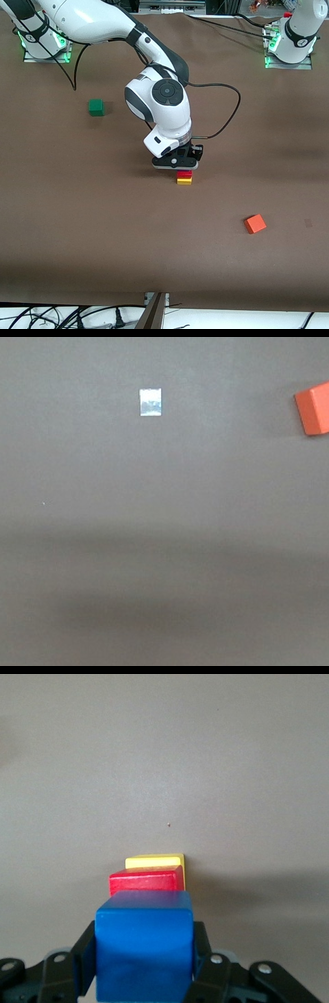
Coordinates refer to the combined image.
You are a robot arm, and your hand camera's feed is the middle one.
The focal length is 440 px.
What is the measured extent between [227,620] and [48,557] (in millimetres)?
240

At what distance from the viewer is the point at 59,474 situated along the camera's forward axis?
0.53 m

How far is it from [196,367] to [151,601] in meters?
0.28

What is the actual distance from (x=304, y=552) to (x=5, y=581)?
0.37 metres

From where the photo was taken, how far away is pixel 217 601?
0.55 metres

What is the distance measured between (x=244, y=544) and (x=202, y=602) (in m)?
0.09

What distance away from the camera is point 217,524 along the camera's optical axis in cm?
54.3

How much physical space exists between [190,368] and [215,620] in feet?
1.00

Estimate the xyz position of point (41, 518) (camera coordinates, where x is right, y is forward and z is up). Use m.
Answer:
(-0.149, 0.529, -0.020)

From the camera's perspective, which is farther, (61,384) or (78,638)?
(78,638)

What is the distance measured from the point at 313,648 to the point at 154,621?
8.27 inches

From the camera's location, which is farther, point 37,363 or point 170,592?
point 170,592

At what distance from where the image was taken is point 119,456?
526 mm

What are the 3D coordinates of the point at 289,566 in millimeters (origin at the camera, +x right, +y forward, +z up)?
(155, 554, -82)

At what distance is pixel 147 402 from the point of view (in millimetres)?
521

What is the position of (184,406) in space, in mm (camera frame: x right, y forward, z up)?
(22, 524, 108)

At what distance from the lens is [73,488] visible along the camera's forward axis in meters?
0.53

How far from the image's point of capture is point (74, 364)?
512mm

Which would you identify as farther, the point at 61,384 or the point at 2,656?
the point at 2,656

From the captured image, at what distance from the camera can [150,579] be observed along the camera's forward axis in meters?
0.55

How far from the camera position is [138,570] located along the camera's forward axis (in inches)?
21.41
